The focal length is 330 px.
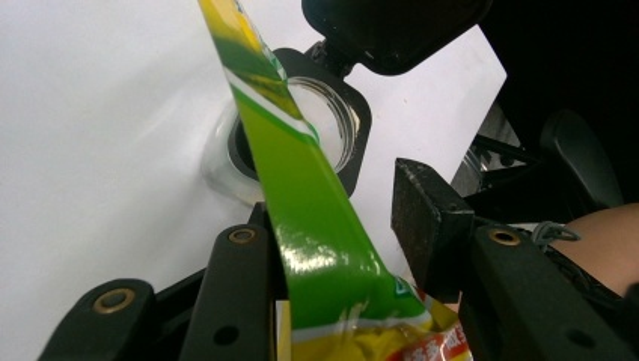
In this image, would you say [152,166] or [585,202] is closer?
[152,166]

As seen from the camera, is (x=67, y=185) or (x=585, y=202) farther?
(x=585, y=202)

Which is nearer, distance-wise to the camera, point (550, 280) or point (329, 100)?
point (550, 280)

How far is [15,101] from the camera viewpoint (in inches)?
6.95

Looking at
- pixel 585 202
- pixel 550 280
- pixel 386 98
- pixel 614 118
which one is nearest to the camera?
pixel 550 280

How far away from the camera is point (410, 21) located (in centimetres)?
16.3

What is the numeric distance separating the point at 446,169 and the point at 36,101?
34.9cm

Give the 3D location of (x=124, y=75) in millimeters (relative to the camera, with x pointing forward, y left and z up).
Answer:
(206, 124, 67)

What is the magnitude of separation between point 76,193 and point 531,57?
1.315 metres

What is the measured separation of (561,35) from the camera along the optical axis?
0.976 metres

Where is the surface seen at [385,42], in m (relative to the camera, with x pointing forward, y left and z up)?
(0.177, -0.036, 0.075)

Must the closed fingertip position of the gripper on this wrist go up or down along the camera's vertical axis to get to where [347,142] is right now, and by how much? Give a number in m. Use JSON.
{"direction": "up", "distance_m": 0.025}

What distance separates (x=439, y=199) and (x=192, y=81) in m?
0.202

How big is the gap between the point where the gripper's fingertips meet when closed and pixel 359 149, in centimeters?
8.3

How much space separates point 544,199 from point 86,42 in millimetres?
506

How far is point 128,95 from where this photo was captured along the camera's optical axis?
20.6cm

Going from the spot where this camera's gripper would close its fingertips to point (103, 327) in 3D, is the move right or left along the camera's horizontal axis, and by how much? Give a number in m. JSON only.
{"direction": "left", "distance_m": 0.045}

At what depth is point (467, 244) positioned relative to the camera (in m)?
0.078

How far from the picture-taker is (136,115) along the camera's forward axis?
207mm

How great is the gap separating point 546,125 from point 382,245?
25.8cm

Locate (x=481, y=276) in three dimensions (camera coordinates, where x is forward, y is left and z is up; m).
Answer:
(0.069, -0.034, -0.020)

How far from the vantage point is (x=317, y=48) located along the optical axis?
189 millimetres

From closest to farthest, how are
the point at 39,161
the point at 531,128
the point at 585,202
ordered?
the point at 39,161, the point at 585,202, the point at 531,128

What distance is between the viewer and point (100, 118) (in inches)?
7.72

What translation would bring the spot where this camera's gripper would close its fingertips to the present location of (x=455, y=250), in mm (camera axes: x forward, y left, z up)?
(-32, -24, -15)

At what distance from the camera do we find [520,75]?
46.43 inches

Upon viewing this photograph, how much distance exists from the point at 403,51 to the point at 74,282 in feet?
0.727
